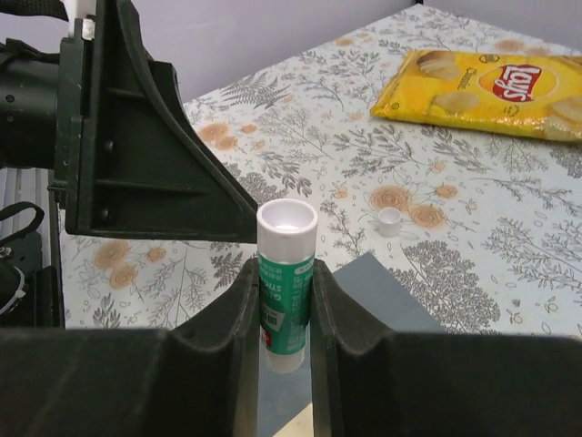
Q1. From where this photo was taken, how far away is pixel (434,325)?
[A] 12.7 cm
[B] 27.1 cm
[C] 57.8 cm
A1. B

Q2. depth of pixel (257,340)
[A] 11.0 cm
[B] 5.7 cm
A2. A

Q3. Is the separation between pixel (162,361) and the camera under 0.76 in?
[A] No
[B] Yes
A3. A

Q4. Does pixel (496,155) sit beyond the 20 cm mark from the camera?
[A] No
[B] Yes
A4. B

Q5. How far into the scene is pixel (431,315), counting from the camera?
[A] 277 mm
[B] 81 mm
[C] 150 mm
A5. A

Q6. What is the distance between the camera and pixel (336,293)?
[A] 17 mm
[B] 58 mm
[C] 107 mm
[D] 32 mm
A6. C

